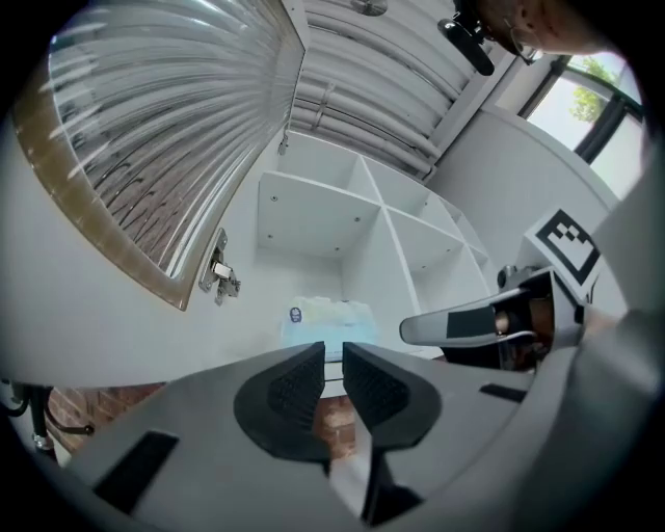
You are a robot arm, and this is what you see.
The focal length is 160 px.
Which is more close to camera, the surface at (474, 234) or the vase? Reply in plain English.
I'd need a view that shows the vase, and this one doesn't.

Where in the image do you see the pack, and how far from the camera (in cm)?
(327, 321), 19.0 centimetres

